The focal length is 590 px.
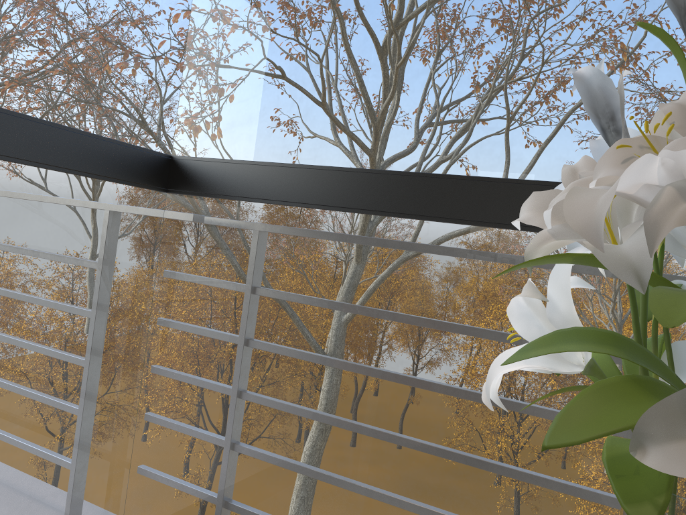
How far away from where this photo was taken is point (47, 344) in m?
47.2

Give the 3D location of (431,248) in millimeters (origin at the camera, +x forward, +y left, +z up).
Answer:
(5393, -806, 28)

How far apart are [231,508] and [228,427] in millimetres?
779

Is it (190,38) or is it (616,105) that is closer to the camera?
(616,105)

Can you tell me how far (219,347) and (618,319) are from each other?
2308cm

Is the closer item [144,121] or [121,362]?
[144,121]

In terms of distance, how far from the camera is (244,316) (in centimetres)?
604

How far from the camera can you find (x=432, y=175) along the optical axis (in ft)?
3.84

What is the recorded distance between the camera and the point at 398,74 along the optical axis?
12.2 metres

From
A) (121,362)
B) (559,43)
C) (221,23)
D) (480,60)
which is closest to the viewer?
(559,43)

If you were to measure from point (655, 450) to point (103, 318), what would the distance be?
6.32 metres

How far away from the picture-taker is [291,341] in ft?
124

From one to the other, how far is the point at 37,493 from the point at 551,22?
5.85 m

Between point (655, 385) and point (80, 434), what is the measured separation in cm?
610

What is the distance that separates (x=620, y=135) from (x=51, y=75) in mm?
21248

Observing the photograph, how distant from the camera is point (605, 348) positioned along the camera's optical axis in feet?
1.71

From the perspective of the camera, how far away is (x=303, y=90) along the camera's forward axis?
455 inches

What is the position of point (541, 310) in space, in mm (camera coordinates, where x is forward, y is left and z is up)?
(632, -211, -62)

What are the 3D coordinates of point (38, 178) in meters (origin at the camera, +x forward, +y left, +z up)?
(3.52, 1.81, 0.43)

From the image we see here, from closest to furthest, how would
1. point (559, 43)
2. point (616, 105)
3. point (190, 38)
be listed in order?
point (616, 105)
point (559, 43)
point (190, 38)

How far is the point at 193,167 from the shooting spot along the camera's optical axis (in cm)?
144

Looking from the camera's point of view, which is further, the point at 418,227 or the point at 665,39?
the point at 418,227

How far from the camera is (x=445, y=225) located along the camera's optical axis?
10.9ft
